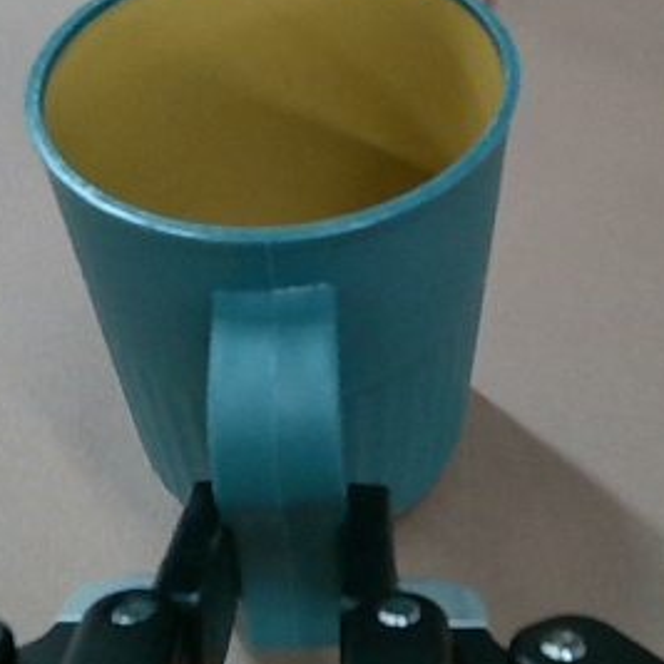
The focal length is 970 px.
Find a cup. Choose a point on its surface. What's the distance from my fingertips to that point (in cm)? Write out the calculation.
Where the fingertips would meet: pixel (288, 579), depth ≈ 16.4 cm
Cup: pixel (267, 123), depth ≈ 20.6 cm
Forward = object depth - fingertip depth = 20.6 - 16.4 = 4.2 cm
Right of the fingertips ≈ -0.7 cm
Down from the fingertips ≈ -8.2 cm
Total distance = √(forward² + right² + down²) = √(4.2² + (-0.7)² + (-8.2)²) = 9.2 cm
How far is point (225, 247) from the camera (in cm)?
13.5
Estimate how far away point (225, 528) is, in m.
0.145
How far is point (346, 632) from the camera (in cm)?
11.8
